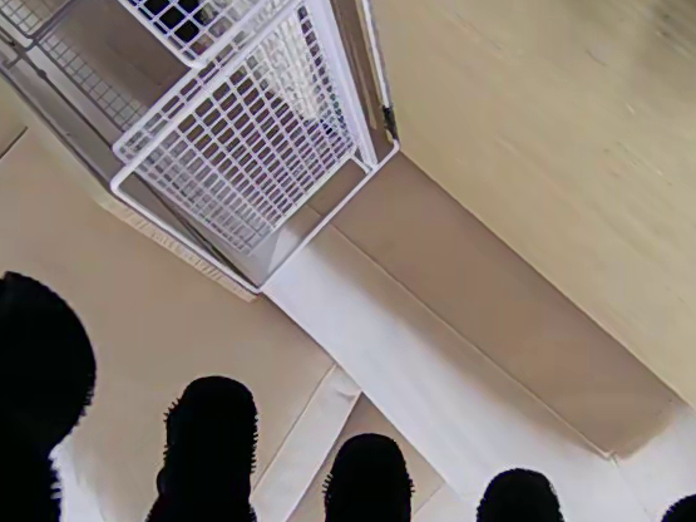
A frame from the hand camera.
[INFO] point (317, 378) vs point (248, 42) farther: point (317, 378)
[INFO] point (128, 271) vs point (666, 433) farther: point (128, 271)
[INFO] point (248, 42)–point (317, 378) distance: 0.289m
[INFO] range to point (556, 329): 0.523m
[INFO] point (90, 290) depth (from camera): 0.579m
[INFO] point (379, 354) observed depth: 0.533m
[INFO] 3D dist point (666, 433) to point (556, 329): 0.103m
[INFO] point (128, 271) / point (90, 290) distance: 0.037m
